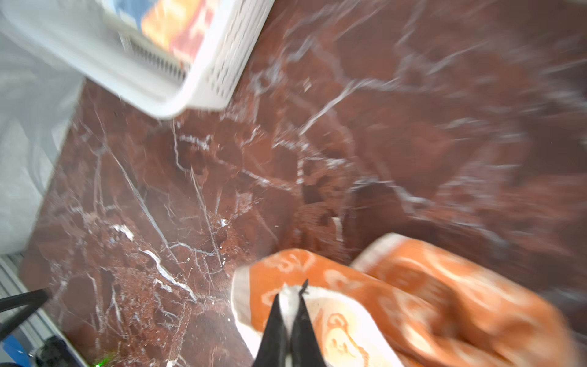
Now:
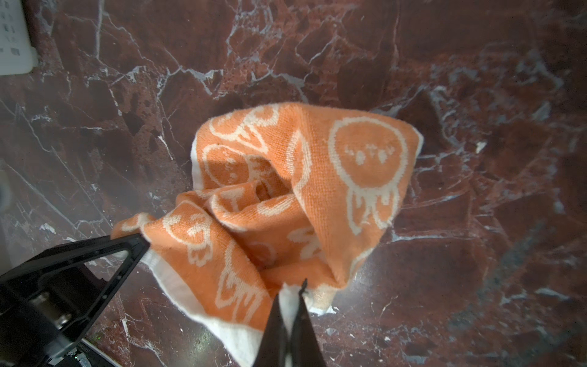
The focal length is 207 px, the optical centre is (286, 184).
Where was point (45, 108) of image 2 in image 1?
[207, 136]
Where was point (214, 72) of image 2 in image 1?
[421, 199]
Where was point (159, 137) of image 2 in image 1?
[333, 217]
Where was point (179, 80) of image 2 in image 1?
[381, 188]
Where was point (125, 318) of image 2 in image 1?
[174, 360]
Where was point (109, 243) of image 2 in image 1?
hidden
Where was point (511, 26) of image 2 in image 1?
out of view
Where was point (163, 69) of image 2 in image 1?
[369, 174]
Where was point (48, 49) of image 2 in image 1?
[247, 101]
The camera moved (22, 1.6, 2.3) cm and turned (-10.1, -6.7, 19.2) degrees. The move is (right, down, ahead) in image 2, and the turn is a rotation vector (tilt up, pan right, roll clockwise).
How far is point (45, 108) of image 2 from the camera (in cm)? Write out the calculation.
In image 1: (207, 136)
Lens distortion: small
Corrected for the turn = (207, 136) rotated by (10.1, 6.7, -19.2) degrees = (213, 125)
Parallax in x = 213 - 45 = 168 px
Pixels from centre = 213 - 286 = -73 px
Depth = (focal length × move right - pixels from centre × move ahead) / parallax = (207 × 22 - (-73) × 2.3) / 168 = (4554 - (-167.9)) / 168 = 4721.9 / 168 = 28.1 cm
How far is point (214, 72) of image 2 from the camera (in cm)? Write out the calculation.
In image 1: (421, 199)
Lens distortion: small, but non-square pixels can throw off triangulation
Depth by eye ≈ 17.5 cm
